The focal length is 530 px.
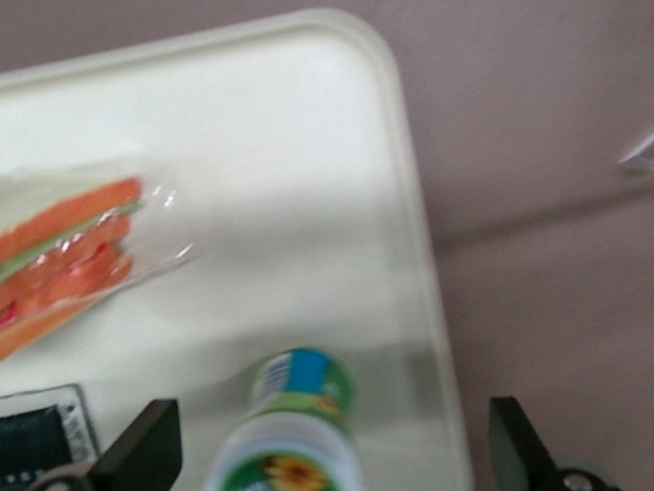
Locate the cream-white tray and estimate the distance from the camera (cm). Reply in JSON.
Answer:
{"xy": [270, 127], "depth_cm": 24.4}

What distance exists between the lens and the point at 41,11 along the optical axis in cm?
24.1

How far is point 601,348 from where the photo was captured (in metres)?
0.259

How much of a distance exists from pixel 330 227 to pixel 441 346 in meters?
0.081

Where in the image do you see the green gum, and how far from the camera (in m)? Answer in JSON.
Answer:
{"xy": [286, 461], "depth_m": 0.186}

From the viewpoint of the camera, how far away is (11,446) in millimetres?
256

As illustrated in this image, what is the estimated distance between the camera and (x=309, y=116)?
24.2cm

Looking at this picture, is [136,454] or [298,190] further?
[298,190]

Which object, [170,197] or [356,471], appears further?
[170,197]

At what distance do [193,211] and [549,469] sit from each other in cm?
19.6

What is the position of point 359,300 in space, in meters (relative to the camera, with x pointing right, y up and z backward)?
(0.016, -0.027, -0.259)

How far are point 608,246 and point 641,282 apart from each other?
0.026 metres

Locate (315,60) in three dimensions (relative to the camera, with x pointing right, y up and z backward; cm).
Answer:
(-0.5, 8.4, -23.6)

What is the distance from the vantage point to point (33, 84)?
0.246 meters

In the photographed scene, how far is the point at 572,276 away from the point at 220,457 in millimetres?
179

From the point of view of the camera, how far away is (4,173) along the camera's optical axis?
25.4cm

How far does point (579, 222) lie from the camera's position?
0.807ft

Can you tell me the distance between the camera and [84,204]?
22.2 cm

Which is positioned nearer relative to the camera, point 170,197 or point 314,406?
point 314,406
